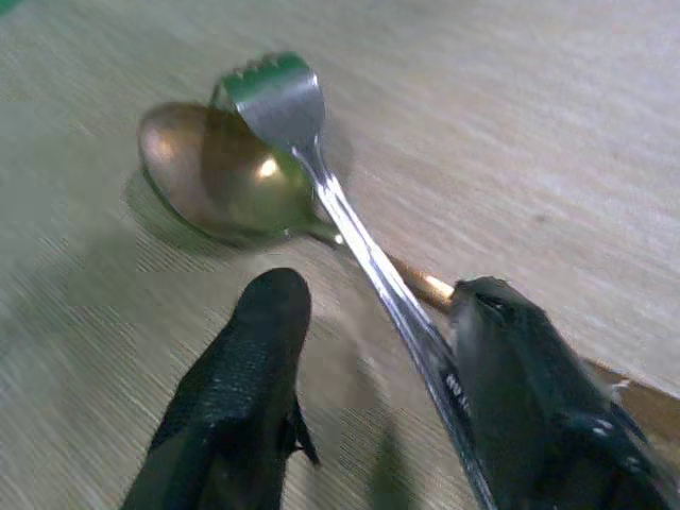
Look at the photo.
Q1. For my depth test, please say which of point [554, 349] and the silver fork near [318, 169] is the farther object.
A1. the silver fork near [318, 169]

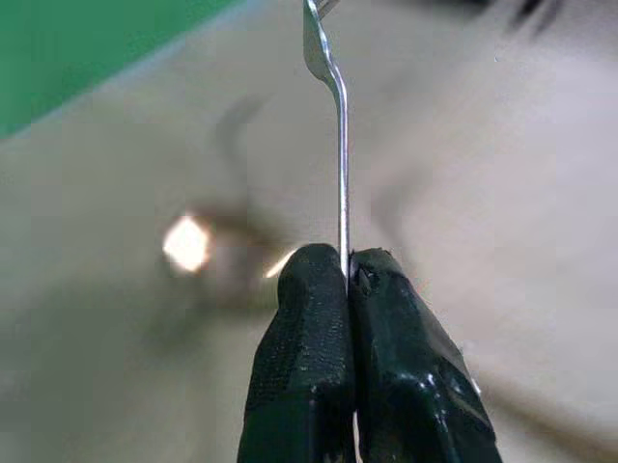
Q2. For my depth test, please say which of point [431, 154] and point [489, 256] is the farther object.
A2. point [431, 154]

